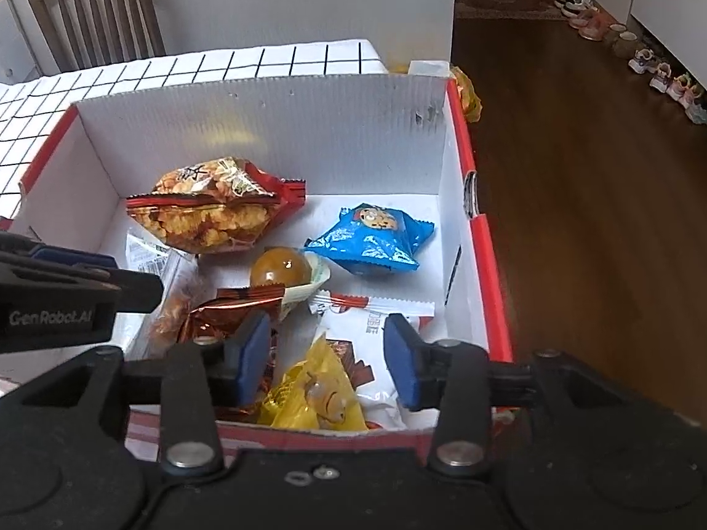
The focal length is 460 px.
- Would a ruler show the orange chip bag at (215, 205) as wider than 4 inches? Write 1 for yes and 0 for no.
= 0
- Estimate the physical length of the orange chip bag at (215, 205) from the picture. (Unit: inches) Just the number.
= 4.9
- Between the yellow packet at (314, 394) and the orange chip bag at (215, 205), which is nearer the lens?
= yellow packet
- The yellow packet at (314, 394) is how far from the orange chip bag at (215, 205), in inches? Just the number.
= 5.2
